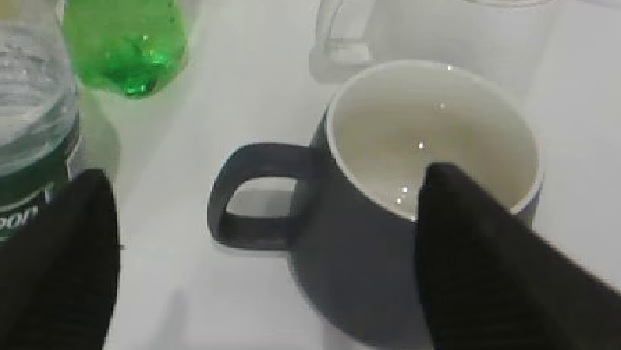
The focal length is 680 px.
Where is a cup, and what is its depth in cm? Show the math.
Pixel: (404, 116)
Edges: (300, 286), (474, 74)
Size in pixels = √((474 − 300)² + (286 − 74)²) = 274 px
True size ≈ 10.5 cm
Distance = focal length × true size ÷ size in pixels = 680 × 10.5 ÷ 274 = 26.1 cm
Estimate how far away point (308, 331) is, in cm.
26.1
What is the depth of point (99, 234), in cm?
10.7
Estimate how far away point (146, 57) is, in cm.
33.5
